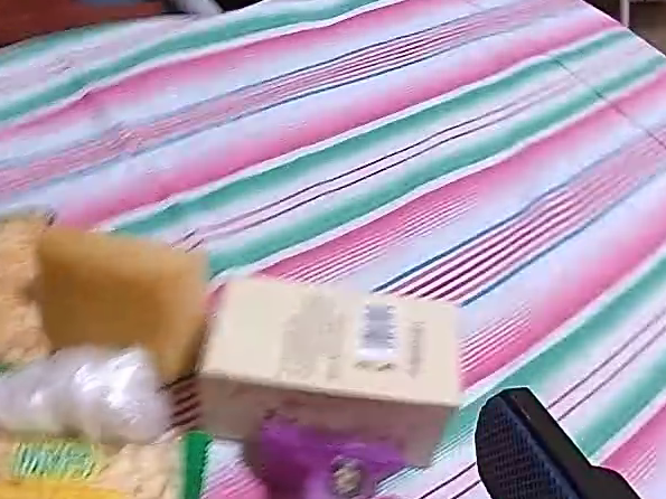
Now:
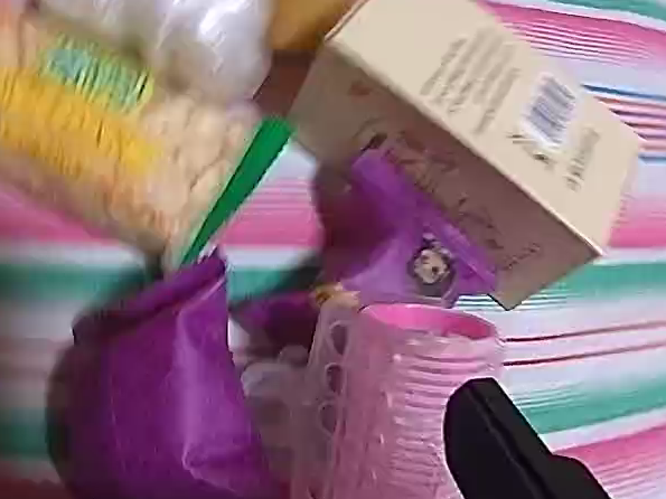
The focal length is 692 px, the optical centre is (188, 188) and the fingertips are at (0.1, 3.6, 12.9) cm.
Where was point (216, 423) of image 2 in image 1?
out of view
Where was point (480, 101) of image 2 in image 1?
[325, 353]
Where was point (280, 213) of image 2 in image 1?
[230, 491]
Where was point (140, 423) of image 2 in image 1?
out of view
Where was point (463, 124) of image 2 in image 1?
[319, 378]
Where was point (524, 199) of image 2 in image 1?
[385, 402]
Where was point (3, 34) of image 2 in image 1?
out of view
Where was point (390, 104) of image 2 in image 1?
[264, 391]
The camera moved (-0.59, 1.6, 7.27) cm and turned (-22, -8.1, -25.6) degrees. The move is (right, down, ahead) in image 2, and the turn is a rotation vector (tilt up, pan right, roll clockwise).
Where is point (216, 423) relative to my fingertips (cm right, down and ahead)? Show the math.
Same point in image 1: out of view, so can't triangulate
Depth ≈ 14.2 cm
Right of the camera ≈ 0.6 cm
Down from the camera ≈ 5.0 cm
From the fingertips = (right, down, depth) - fingertips = (0.6, 5.0, 14.2) - (0.1, 3.6, 12.9) = (0.5, 1.4, 1.3) cm
If I closed now, would that point be between the fingertips? maybe
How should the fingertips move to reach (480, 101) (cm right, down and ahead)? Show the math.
Same point in image 1: (325, 353)
Lens distortion: too large to triangulate
Depth ≈ 17.8 cm
Right of the camera ≈ 8.1 cm
Down from the camera ≈ -2.4 cm
From the fingertips = (right, down, depth) - fingertips = (8.1, -2.4, 17.8) - (0.1, 3.6, 12.9) = (8.0, -6.0, 4.9) cm
If I closed now, would that point be between the fingertips? no
